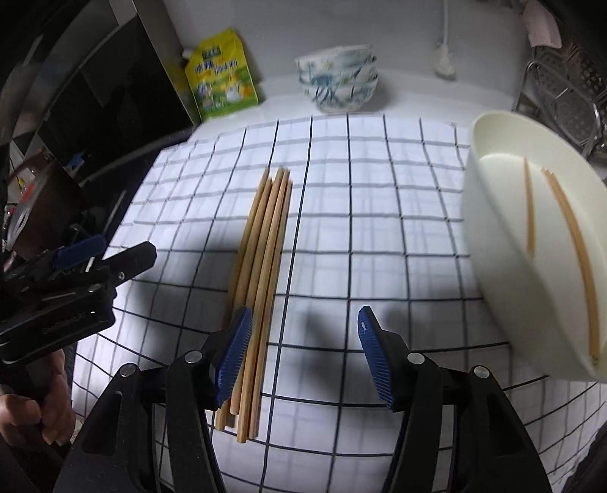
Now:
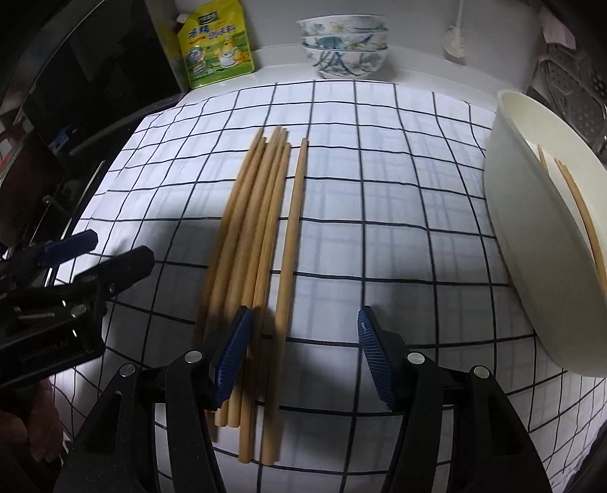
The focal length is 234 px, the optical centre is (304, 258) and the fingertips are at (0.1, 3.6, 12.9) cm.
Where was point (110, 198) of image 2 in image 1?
[137, 229]
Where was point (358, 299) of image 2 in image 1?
[344, 315]
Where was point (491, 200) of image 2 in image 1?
[466, 222]
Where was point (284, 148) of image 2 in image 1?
[287, 187]
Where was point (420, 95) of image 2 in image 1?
[408, 124]
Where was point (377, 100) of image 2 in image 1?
[368, 133]
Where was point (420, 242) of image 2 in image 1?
[398, 266]
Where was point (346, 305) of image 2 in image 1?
[335, 319]
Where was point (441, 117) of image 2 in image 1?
[428, 143]
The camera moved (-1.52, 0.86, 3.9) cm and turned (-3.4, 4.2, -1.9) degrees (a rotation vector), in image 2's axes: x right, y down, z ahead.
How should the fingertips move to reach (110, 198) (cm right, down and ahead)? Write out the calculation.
In image 1: (137, 229)
Lens distortion: too large to triangulate
Depth ≈ 19.2 cm
Right of the camera ≈ -22.2 cm
Down from the camera ≈ -6.9 cm
Offset = (right, down, depth) − fingertips = (-22.2, -6.9, 19.2) − (0.1, 3.6, 12.9) = (-22.3, -10.5, 6.3) cm
If I closed now, would that point be between the fingertips? no
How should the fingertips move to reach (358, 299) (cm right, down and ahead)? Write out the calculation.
In image 1: (344, 315)
Lens distortion: small
Corrected for the turn = (344, 315) rotated by (3.4, -4.2, 1.9) degrees = (325, 301)
Disparity in x = 325 − 358 = -33 px
Pixels from centre = 325 − 304 = 21 px
Depth = (focal length × move right − pixels from centre × move ahead) ÷ disparity = (234 × (-1.52) − 21 × 3.9) ÷ (-33) = (-355.68 − 81.9) ÷ (-33) = -437.58 ÷ (-33) = 13.3 cm
Right of the camera = (x − centre x) × depth ÷ focal length = (358 − 304) × 13.3 ÷ 234 = 3.1 cm
Down from the camera = (y − centre y) × depth ÷ focal length = (299 − 258) × 13.3 ÷ 234 = 2.3 cm
Offset = (right, down, depth) − fingertips = (3.1, 2.3, 13.3) − (0.1, 3.6, 12.9) = (3.0, -1.3, 0.4) cm
If I closed now, would that point be between the fingertips? maybe
